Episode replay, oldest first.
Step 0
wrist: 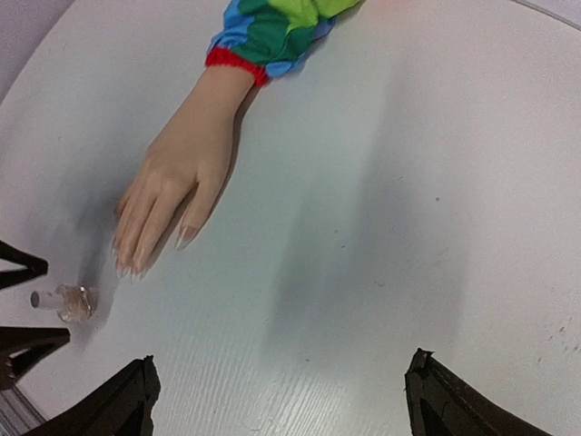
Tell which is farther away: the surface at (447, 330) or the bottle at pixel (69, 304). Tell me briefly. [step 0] the bottle at pixel (69, 304)
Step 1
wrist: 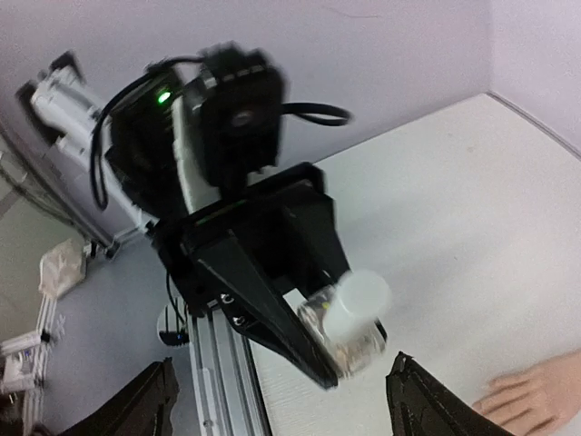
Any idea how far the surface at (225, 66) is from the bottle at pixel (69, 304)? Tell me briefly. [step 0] Around 9.9 inches.
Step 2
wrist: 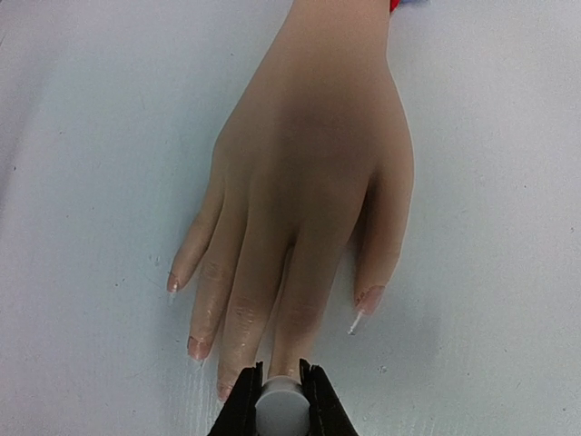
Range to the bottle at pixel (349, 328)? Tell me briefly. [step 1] About 4.1 inches from the camera.
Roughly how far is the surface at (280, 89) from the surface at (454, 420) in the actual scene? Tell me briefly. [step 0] I get 10.8 inches.
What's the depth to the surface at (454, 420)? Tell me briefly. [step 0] Estimated at 2.6 inches.
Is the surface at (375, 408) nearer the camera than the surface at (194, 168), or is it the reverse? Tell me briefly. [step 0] The surface at (375, 408) is closer.
